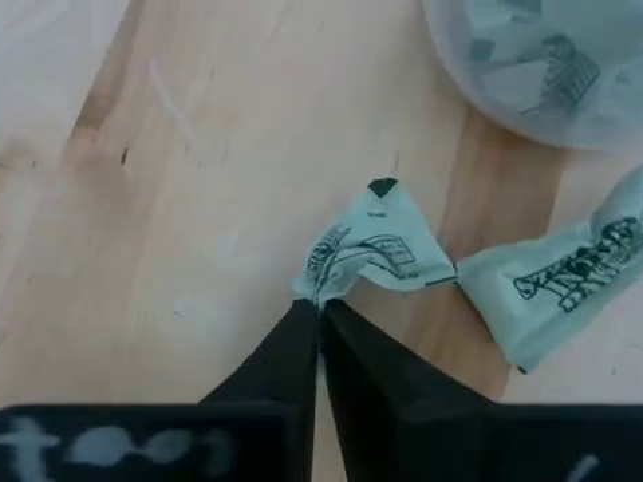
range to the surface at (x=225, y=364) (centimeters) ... 10.0
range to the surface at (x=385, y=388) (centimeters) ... 6.4
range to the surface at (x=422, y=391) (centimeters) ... 6.3
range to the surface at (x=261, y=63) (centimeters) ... 11.2
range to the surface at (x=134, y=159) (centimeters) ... 10.6
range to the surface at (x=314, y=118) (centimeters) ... 11.1
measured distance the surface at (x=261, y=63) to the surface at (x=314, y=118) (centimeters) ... 2.0
